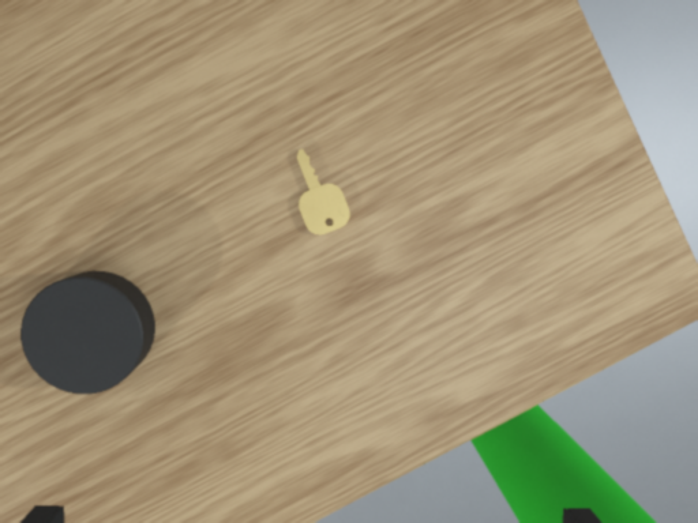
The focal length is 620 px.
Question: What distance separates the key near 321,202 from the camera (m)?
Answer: 0.294 m

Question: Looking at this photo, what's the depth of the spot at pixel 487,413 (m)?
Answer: 0.315 m

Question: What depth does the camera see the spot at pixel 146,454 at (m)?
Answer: 0.309 m

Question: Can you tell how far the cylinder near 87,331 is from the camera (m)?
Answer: 0.277 m

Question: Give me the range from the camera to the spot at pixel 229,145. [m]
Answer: 0.293 m

